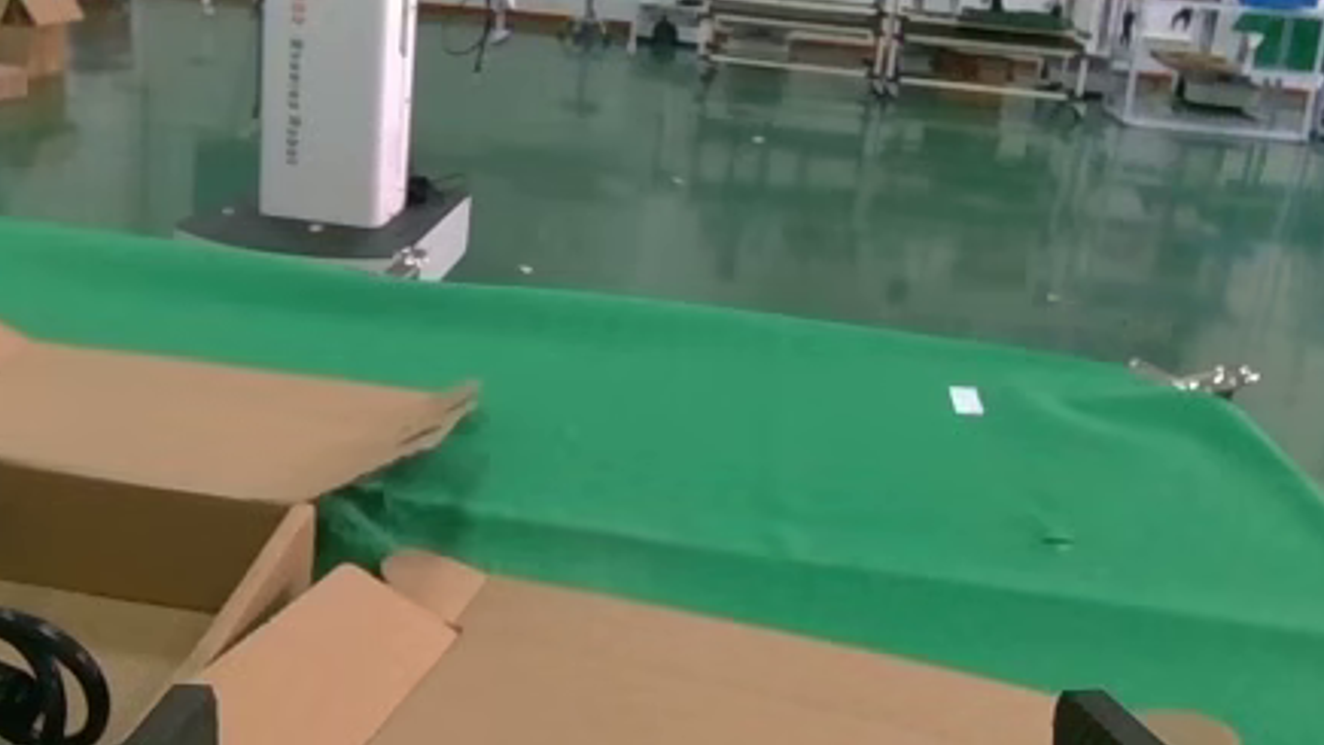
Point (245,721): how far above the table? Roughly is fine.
Its height is 4 cm.
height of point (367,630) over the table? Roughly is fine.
It's 3 cm up.
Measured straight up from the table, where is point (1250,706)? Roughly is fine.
It's 0 cm up.
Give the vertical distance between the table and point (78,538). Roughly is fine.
It's 2 cm up.
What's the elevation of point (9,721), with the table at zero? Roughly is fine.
It's 2 cm up.
